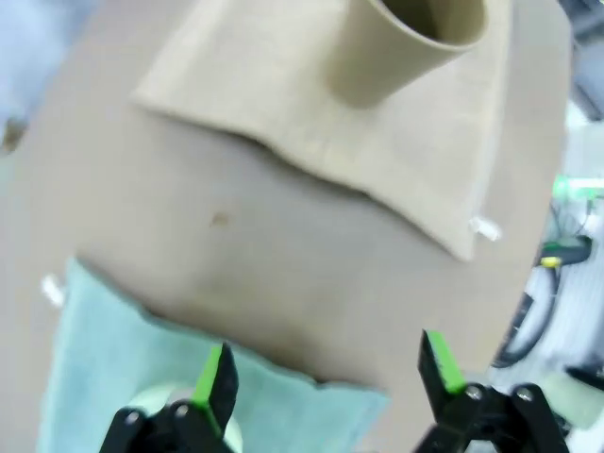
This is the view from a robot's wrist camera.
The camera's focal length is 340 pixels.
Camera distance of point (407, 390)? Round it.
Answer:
34 cm
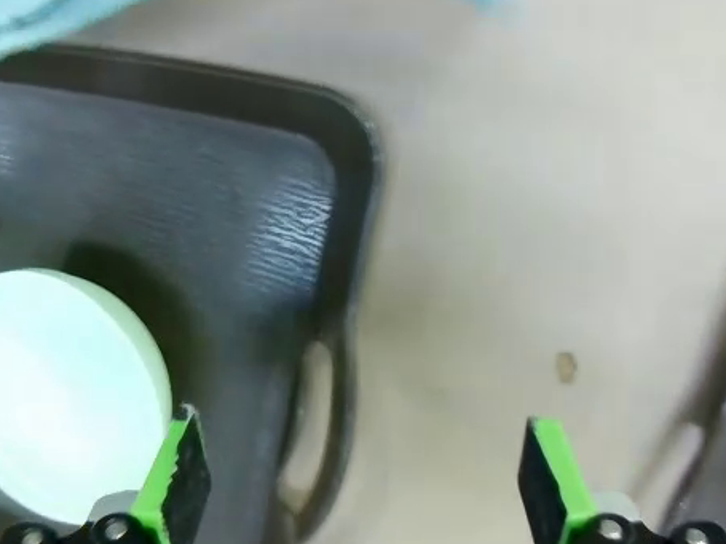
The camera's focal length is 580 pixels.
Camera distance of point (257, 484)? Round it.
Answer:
27 cm
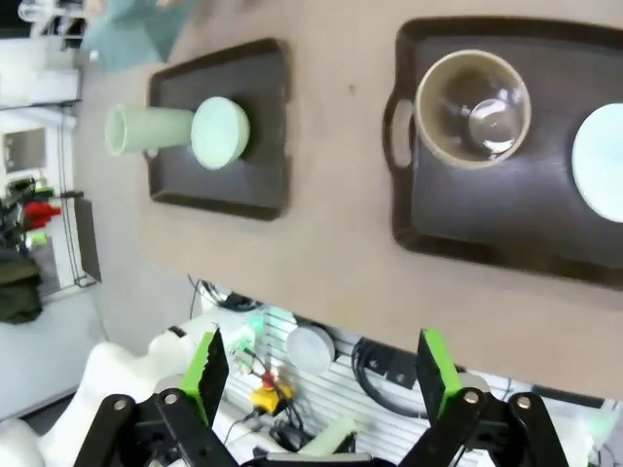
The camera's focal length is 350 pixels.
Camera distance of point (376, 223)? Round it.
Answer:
48 cm
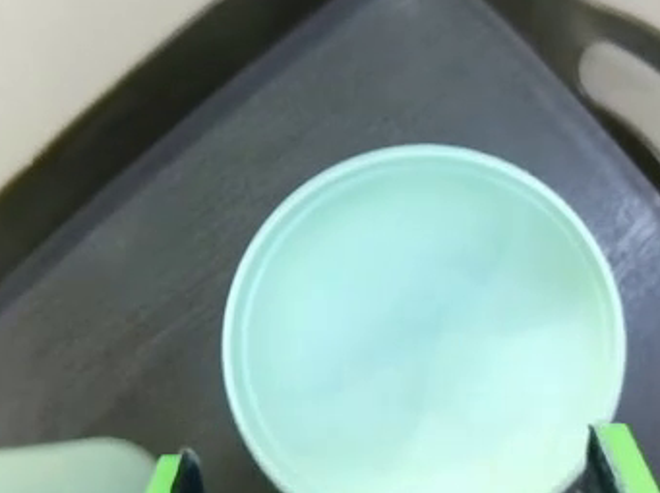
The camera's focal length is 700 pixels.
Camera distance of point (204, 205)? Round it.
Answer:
27 cm
